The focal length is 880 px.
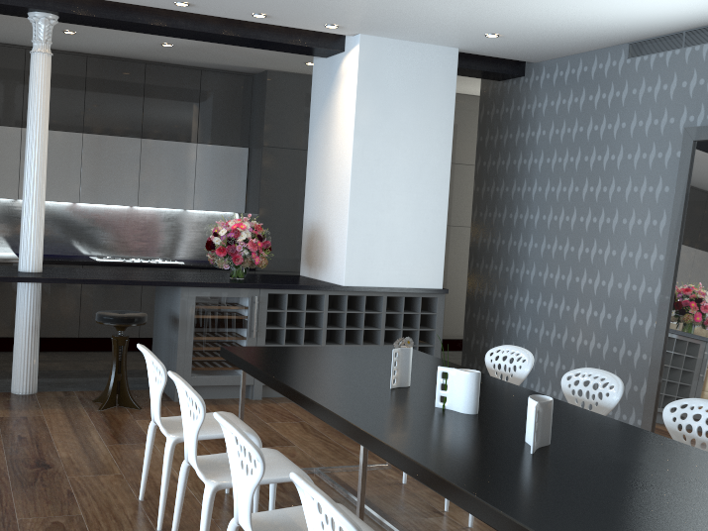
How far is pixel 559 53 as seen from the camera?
752cm

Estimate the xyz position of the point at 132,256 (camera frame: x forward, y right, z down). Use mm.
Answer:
(9287, -2375, -100)

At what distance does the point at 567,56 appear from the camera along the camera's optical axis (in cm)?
759

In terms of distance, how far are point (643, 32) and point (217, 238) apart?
3.58m

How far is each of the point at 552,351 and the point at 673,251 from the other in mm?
1691

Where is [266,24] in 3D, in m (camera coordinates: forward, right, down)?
(7.06, -0.71, -1.96)

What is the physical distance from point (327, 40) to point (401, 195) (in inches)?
56.7

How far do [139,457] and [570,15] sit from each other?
13.5ft

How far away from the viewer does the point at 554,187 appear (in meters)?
7.71

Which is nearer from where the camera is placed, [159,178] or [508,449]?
[508,449]

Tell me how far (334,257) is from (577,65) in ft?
8.55

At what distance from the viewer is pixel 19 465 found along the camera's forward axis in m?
4.89

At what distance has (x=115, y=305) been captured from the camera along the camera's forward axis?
8.68 meters

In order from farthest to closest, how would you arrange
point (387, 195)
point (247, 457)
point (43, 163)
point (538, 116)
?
point (538, 116)
point (387, 195)
point (43, 163)
point (247, 457)

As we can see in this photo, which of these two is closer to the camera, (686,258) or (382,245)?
(686,258)

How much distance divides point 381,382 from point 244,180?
5687mm

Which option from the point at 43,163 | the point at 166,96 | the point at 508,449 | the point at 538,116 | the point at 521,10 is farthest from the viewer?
the point at 166,96

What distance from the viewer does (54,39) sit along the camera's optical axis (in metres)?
8.06

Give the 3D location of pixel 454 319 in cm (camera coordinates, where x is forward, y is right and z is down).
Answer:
(1035, 116, 63)

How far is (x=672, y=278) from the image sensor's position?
20.6 feet

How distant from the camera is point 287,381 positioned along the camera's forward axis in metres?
4.10

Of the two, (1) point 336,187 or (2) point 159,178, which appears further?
(2) point 159,178

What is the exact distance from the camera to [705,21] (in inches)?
241
